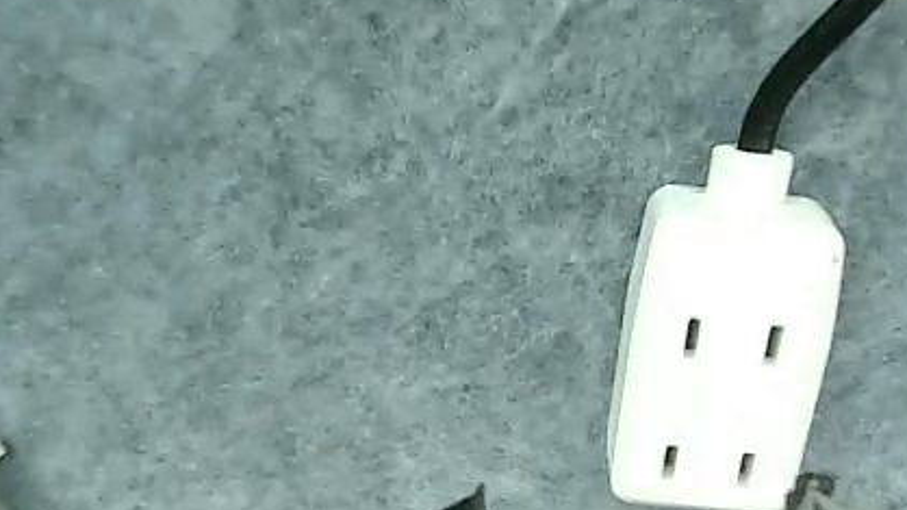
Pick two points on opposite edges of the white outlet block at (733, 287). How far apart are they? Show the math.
Physical size ≈ 5.5 cm
Opposite edges: (702, 508), (753, 156)
Apparent size = √((753 − 702)² + (508 − 156)²) = 356 px
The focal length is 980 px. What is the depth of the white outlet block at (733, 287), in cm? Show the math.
Distance = focal length × physical size / apparent size = 980 × 5.5 / 356 = 15.1 cm
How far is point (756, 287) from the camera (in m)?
0.14
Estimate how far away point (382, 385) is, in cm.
17.1
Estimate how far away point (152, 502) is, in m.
0.19
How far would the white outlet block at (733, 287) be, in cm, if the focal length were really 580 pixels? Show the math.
Distance = focal length × physical size / apparent size = 580 × 5.5 / 356 = 9.0 cm
